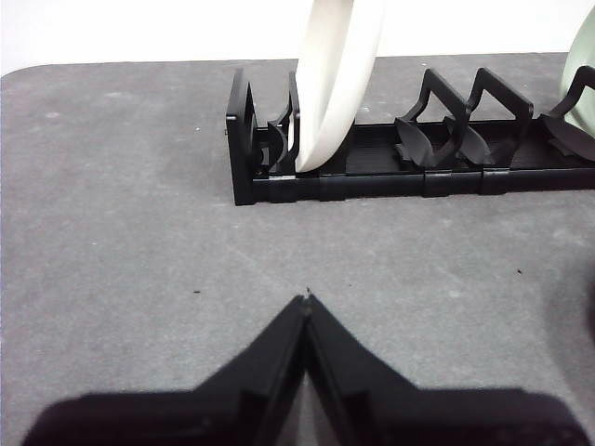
The distance between the lens and the long black plastic plate rack located at (390, 172) is 14.0in.
Out of point (290, 209) and point (287, 356), closest to the camera is point (287, 356).
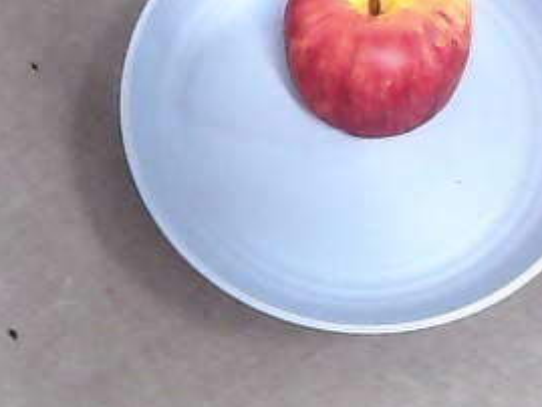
The distance between the lens and the blue plate located at (260, 174) is 15.2in.
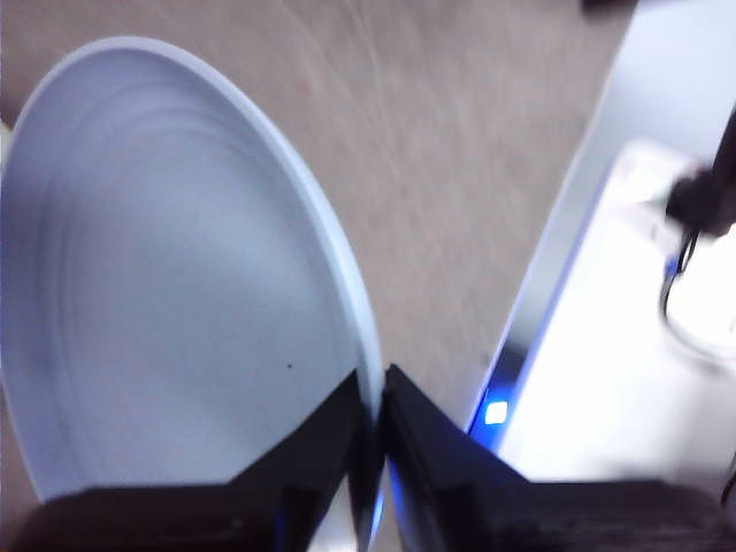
The distance between the lens and point (92, 23) is 18.1in.
